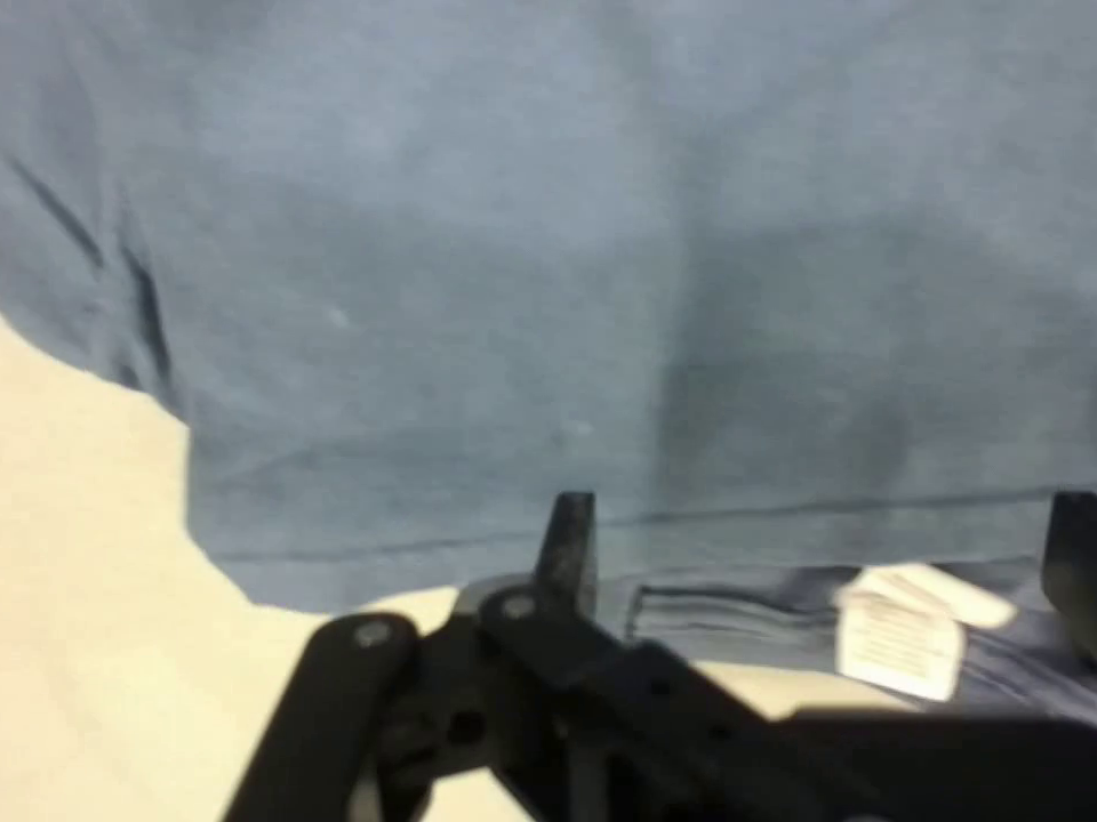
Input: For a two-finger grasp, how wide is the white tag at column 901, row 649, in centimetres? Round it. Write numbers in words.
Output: Three centimetres.
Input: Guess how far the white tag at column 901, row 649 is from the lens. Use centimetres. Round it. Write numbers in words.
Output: Twenty-one centimetres.
